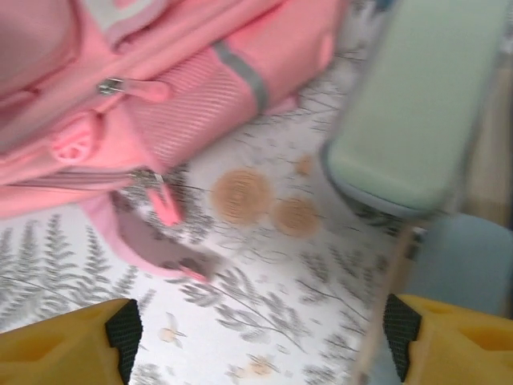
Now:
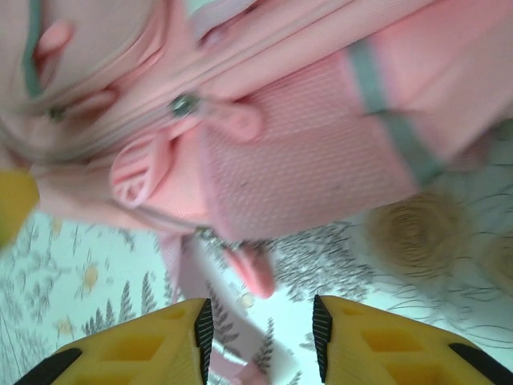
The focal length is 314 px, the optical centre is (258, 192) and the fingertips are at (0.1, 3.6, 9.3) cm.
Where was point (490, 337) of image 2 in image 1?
[271, 257]
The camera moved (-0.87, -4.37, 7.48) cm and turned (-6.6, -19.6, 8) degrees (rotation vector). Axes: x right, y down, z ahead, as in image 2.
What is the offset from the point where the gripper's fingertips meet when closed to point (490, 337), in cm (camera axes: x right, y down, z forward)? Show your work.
Same point in image 1: (271, 257)
Lens distortion: small
Corrected for the turn = (271, 257) rotated by (6.6, 19.6, -8) degrees = (390, 213)
Parallax in y = 213 - 337 = -124 px
Pixels from centre = 213 - 192 = 21 px
Depth = (focal length * move down - pixels from centre * move ahead) / parallax = (314 * (-4.37) - 21 * 7.48) / (-124) = (-1372.18 - 157.08) / (-124) = -1529.26 / (-124) = 12.3 cm
Right of the camera: about 9.2 cm
Down from the camera: about 5.8 cm
From the fingertips = (right, down, depth) - fingertips = (9.2, 5.8, 12.3) - (0.1, 3.6, 9.3) = (9.1, 2.2, 3.0) cm
Would the fingertips close on that exact spot? no
